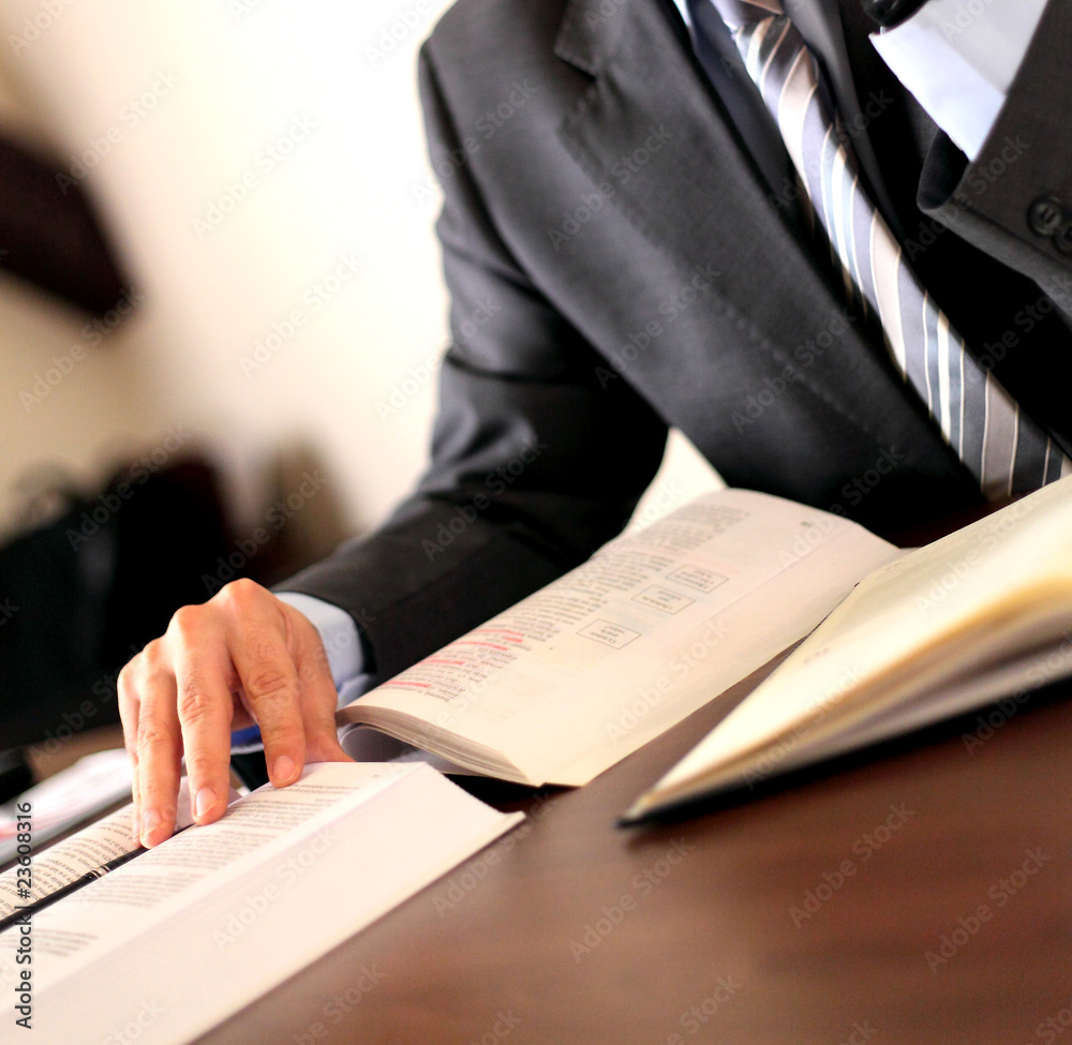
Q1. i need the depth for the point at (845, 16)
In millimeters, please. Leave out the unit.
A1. 778

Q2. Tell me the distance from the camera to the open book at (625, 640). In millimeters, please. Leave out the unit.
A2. 632

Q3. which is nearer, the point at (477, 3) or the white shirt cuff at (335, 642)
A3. white shirt cuff at (335, 642)

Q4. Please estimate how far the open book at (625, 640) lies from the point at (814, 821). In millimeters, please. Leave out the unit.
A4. 156

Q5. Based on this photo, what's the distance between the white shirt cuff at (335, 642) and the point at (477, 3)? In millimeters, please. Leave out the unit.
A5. 445

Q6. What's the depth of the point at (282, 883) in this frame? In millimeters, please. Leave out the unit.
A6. 541

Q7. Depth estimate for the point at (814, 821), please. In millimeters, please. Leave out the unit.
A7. 494

